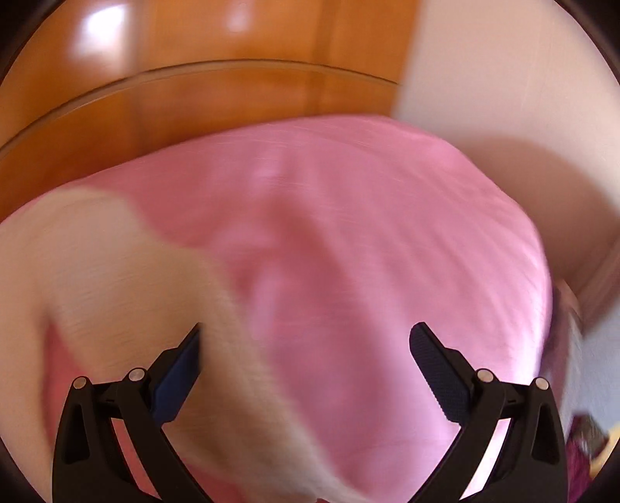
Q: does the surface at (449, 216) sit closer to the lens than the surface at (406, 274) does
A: No.
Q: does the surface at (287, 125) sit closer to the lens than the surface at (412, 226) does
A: No.
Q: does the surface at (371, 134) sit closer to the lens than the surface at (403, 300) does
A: No.
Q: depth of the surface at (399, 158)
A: 35.8 cm.
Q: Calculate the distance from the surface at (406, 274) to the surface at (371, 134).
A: Around 33.9 cm, point to point.
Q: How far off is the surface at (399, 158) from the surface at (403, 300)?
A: Around 27.8 cm, point to point.
